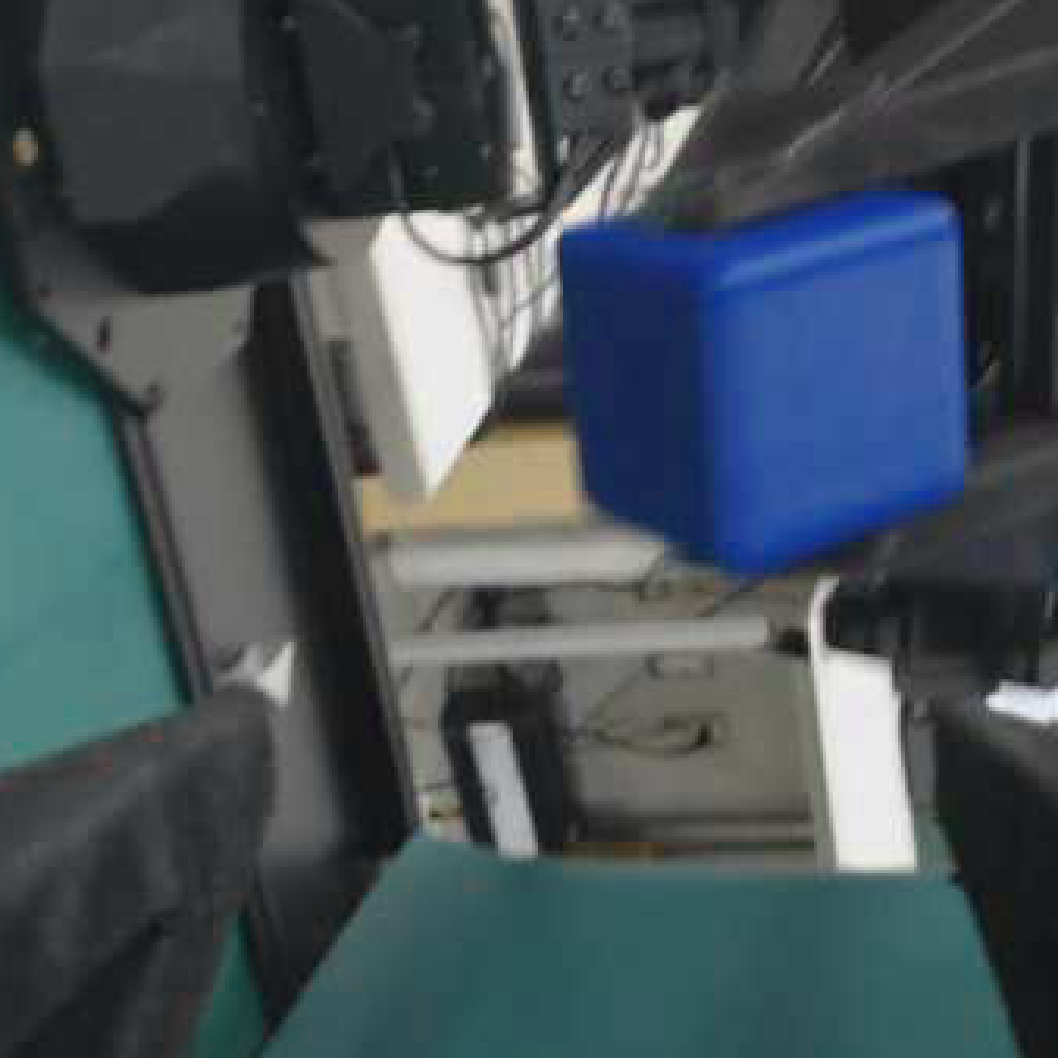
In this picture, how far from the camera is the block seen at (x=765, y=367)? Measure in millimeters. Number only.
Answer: 255
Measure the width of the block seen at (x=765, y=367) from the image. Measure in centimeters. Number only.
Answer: 5.4
